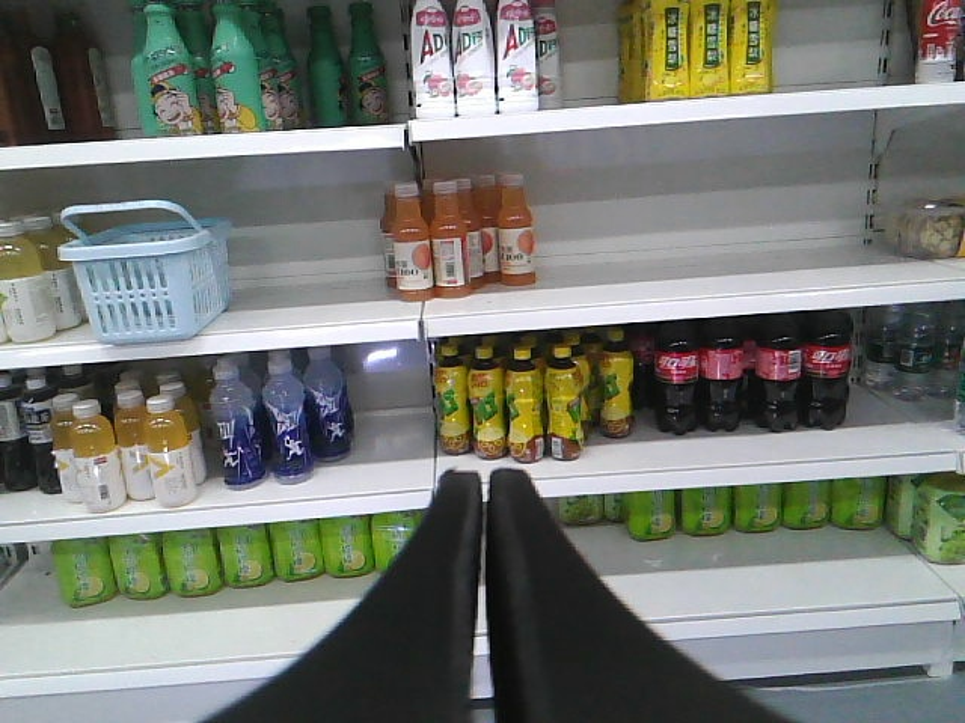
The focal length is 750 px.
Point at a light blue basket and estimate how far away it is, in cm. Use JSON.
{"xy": [153, 279], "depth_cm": 109.3}
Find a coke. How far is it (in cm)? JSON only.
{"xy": [822, 399], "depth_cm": 135.4}
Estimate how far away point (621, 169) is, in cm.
146.0
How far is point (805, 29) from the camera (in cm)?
138.0
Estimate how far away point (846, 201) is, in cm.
148.1
